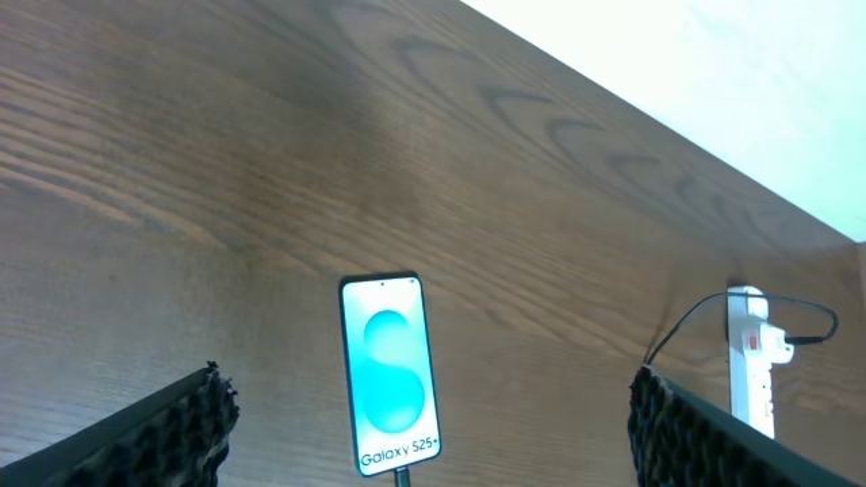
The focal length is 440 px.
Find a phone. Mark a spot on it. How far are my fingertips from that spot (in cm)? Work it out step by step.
Where the fingertips would meet: pixel (432, 399), depth ~ 9.5 cm
Phone: pixel (386, 338), depth ~ 37.4 cm
Forward = object depth - fingertip depth = 37.4 - 9.5 = 27.9 cm
Right of the fingertips ~ -4.2 cm
Down from the fingertips ~ 4.7 cm
Total distance = sqrt(forward**2 + right**2 + down**2) = sqrt(27.9**2 + (-4.2)**2 + 4.7**2) = 28.6 cm
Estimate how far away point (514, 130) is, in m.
0.501
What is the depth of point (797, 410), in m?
0.658
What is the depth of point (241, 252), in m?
0.342
